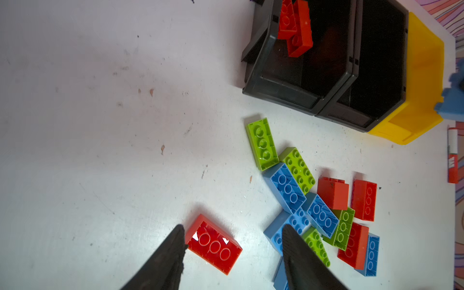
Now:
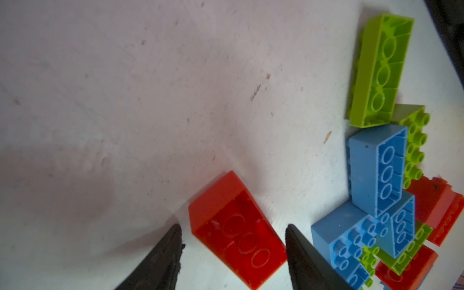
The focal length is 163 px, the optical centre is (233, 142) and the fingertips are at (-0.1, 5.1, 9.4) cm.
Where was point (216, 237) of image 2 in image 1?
[197, 247]
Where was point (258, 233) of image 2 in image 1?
[219, 240]
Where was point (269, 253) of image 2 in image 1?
[229, 250]
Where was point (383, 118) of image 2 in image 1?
[275, 161]
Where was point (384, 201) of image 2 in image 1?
[296, 203]
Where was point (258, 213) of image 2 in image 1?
[215, 230]
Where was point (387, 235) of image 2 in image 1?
[312, 223]
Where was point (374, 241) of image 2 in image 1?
[302, 229]
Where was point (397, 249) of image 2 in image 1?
[328, 231]
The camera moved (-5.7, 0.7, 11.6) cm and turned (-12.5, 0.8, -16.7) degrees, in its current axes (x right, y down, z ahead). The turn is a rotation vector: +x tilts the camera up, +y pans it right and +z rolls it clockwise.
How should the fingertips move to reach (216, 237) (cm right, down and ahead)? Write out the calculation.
Match in image 1: (197, 247)
Lens distortion: small, but non-square pixels can throw off triangulation
Depth ≈ 8.2 cm
Right of the camera ≈ -0.8 cm
Down from the camera ≈ 4.5 cm
From the fingertips = (right, down, depth) - fingertips = (-0.8, 4.5, 8.2) - (-0.1, 5.1, 9.4) = (-0.7, -0.6, -1.2) cm
Between the fingers? maybe
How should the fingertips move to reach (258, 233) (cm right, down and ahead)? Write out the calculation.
Match in image 1: (219, 240)
Lens distortion: small
Without the rotation = (219, 240) rotated by (12.5, -0.8, 16.7) degrees = (198, 190)
Parallax in x = 198 - 258 = -60 px
Pixels from centre = 198 - 233 = -35 px
Depth = (focal length * move right - pixels from centre * move ahead) / parallax = (163 * (-5.7) - (-35) * 11.6) / (-60) = (-929.1 - (-406)) / (-60) = -523.1 / (-60) = 8.7 cm
Right of the camera ≈ 1.4 cm
Down from the camera ≈ 4.5 cm
From the fingertips = (right, down, depth) - fingertips = (1.4, 4.5, 8.7) - (-0.1, 5.1, 9.4) = (1.5, -0.6, -0.7) cm
Between the fingers? yes
